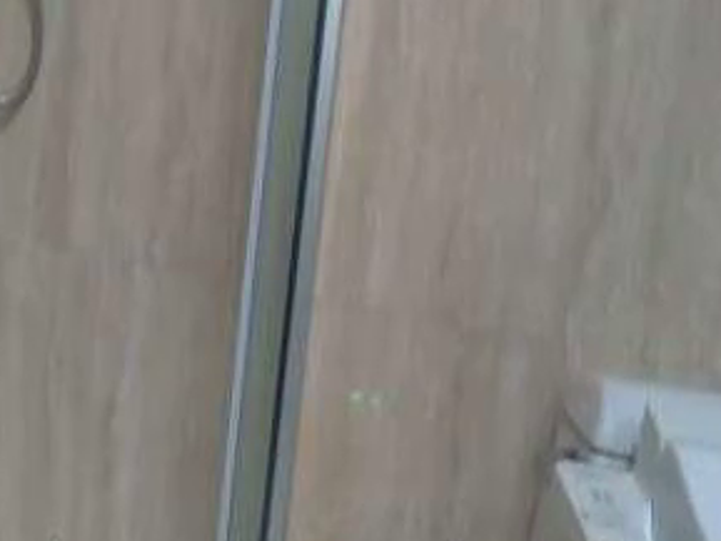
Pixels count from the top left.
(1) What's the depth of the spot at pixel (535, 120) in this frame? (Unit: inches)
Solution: That's 47.8 inches.
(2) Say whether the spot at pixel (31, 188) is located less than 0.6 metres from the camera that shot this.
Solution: nope
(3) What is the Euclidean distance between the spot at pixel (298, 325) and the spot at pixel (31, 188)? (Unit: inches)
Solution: ~20.9 inches
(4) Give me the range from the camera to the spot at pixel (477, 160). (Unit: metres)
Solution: I'd say 1.210 metres.
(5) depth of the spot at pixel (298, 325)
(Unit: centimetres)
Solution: Close to 84.3 centimetres.
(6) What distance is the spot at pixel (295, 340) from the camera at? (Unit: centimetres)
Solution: I'd say 84.3 centimetres.
